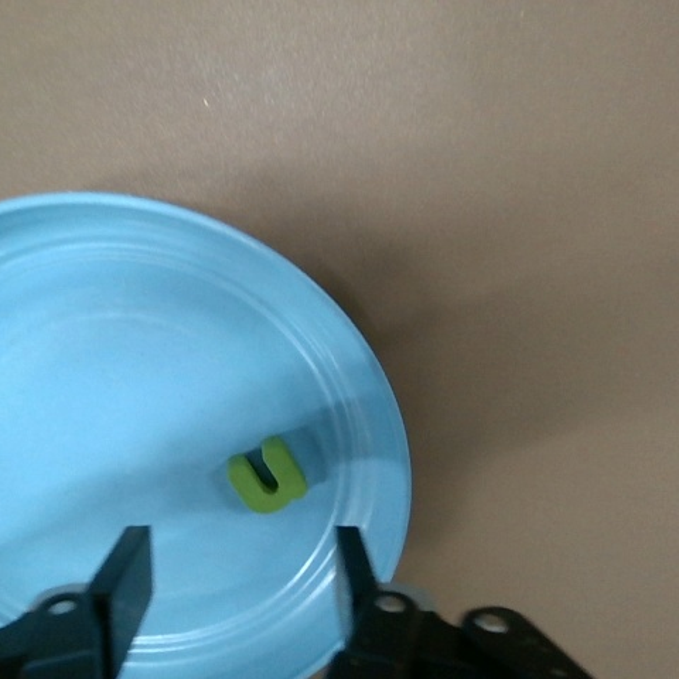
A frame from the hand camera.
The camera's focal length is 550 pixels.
[request] Can you confirm the blue plate at [31, 384] lies to the right of the end effector?
[reply] no
[request] Check the wrist cam and decide if the hand goes up or down to aim at the blue plate at [31, 384]. Answer in a sentence.
[reply] As shown by the wrist cam, the gripper reaches the blue plate at [31, 384] in aim by moving up.
[request] What's the remaining forward stroke to the blue plate at [31, 384]? Roughly is fine. Answer in a sentence.
[reply] The axial distance from the jaws to the blue plate at [31, 384] is 0.03 m.
